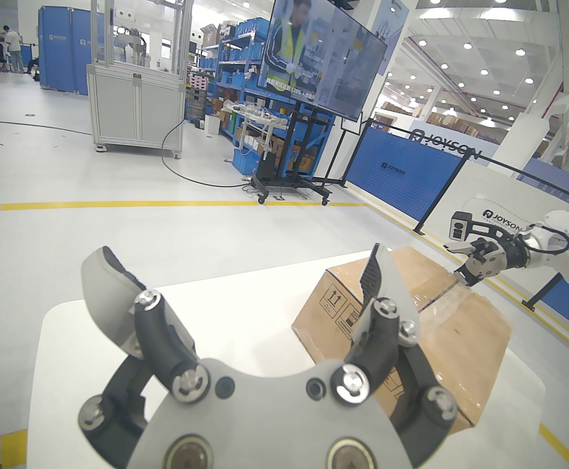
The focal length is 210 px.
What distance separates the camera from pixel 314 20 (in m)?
1.659

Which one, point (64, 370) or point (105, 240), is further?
point (105, 240)

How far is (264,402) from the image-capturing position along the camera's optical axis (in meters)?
0.055

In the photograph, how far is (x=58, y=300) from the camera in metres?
0.911

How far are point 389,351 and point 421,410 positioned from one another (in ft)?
0.060

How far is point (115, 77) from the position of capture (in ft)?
6.663

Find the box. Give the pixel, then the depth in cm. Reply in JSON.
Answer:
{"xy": [427, 311], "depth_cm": 32.2}

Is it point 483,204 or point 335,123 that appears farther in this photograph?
point 335,123

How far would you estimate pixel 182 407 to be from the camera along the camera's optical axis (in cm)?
5.6

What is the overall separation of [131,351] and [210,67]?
6451mm

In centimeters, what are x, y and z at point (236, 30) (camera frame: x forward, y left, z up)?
(391.6, 69.4, 406.1)

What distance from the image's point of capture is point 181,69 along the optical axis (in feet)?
7.660

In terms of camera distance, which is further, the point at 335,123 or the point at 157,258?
the point at 335,123

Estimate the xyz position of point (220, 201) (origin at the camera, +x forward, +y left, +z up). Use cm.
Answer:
(213.0, 51.7, 36.6)

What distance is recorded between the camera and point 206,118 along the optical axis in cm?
442.3

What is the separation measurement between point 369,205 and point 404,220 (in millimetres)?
546

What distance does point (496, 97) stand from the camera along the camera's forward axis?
4109 mm

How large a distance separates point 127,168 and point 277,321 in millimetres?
2505
